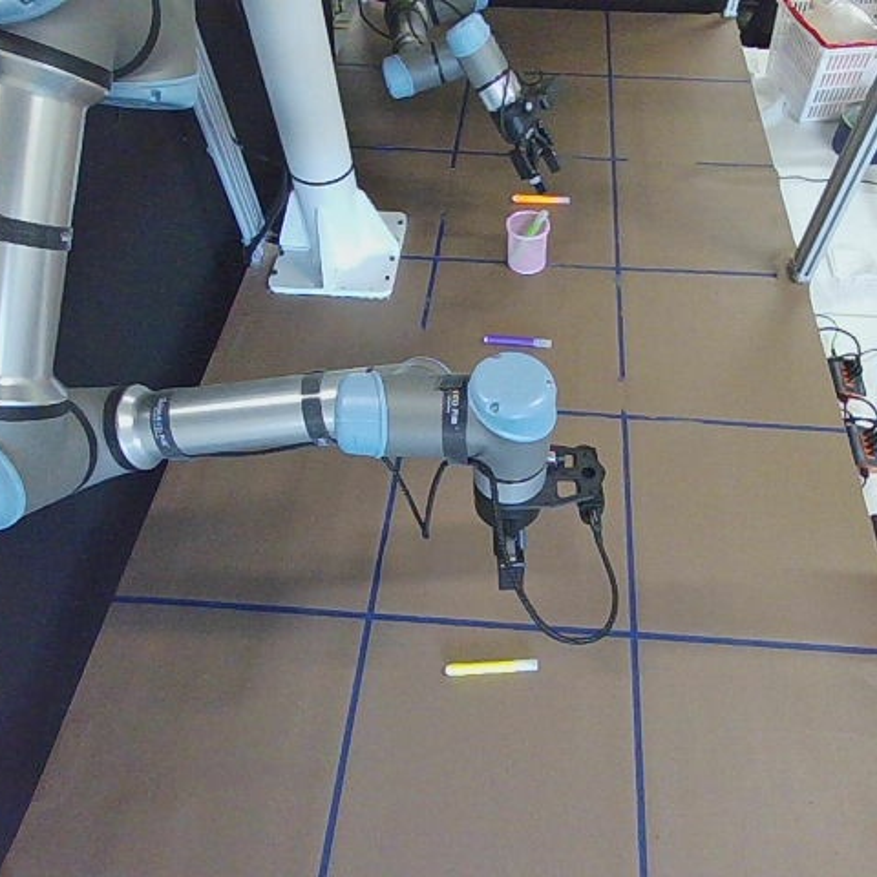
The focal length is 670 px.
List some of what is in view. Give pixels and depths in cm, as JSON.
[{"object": "orange highlighter pen", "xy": [519, 198], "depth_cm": 160.4}, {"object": "yellow highlighter pen", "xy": [472, 665], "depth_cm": 97.2}, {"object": "red white plastic basket", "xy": [832, 59], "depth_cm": 181.6}, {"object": "purple highlighter pen", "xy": [536, 342], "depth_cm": 133.5}, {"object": "white pillar with base", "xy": [335, 242], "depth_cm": 138.3}, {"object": "pink mesh pen holder", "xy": [527, 240], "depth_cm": 138.2}]
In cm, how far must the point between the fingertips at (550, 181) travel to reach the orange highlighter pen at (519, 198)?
27.0
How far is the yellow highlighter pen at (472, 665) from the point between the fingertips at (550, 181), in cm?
92.5
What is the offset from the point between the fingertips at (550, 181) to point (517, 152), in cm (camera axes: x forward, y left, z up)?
-9.3, 6.8, 2.0
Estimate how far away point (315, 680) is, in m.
0.973
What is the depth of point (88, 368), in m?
1.070
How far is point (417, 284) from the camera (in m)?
1.439
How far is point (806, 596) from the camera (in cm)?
104.1
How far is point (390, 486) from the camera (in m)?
1.153
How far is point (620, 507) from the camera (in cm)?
113.2
